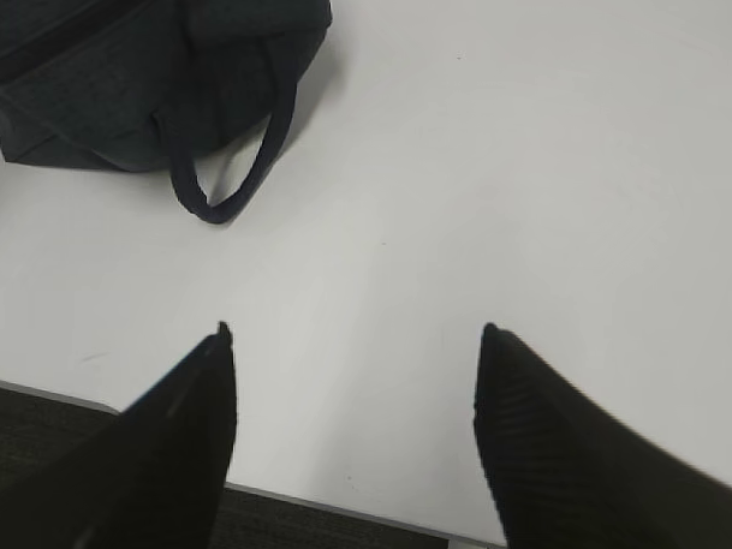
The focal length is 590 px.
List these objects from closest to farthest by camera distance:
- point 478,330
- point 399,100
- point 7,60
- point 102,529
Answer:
point 102,529
point 7,60
point 478,330
point 399,100

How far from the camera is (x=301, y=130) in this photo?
1.508 ft

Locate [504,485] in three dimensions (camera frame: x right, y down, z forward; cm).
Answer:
(2.4, 3.7, 10.7)

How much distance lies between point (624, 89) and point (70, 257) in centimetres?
45.9

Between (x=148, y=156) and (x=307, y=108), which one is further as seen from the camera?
(x=307, y=108)

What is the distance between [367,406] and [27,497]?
287mm

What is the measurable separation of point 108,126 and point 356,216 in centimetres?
16.9

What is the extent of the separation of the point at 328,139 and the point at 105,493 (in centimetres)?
40.9

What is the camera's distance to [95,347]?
35.5 cm

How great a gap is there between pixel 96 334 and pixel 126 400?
4.8cm

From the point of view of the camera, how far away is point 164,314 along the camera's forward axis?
36.9 centimetres

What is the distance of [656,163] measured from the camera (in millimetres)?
465

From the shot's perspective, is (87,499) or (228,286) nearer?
(87,499)

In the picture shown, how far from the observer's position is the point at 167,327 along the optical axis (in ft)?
1.20

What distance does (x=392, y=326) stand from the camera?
376 mm

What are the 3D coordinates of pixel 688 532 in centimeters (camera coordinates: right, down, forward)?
(3.2, 2.6, 6.0)

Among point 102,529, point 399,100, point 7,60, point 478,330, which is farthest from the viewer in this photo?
point 399,100

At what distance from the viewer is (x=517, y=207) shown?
0.43 metres

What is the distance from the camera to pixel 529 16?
556 millimetres

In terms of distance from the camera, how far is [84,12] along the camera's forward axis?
293 mm

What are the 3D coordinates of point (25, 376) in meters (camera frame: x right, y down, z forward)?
(-0.195, 0.058, 0.343)

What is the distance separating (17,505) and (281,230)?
0.35 meters

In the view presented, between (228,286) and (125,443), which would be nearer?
(125,443)
